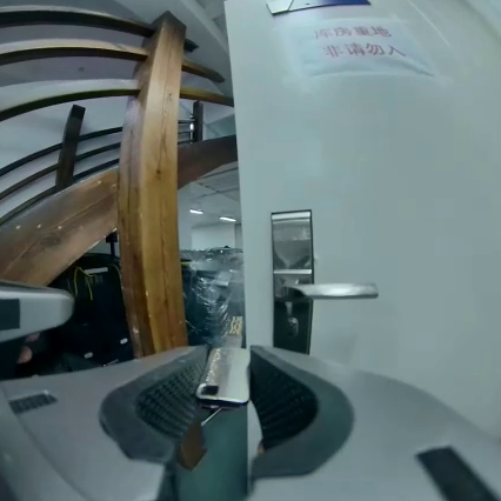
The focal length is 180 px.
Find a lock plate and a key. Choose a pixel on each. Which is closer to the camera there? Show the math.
Lock plate: pixel (292, 279), depth ≈ 28.8 cm
Key: pixel (226, 376), depth ≈ 9.3 cm
Depths: 9.3 < 28.8
Closer: key
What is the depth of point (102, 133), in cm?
142.7
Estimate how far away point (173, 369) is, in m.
0.075
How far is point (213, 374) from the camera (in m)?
0.094
